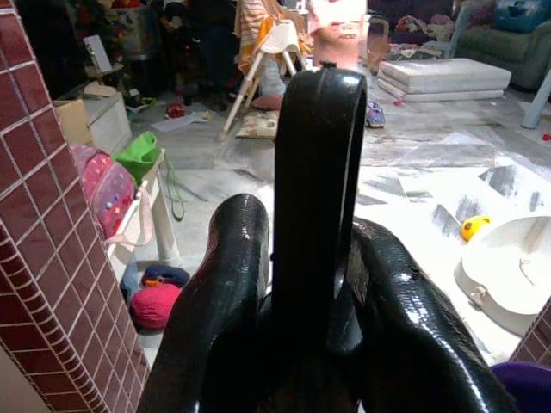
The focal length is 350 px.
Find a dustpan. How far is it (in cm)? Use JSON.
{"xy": [502, 273], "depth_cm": 107.0}
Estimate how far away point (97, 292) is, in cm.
53.6
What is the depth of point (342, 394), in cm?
6.7
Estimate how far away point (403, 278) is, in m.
0.064
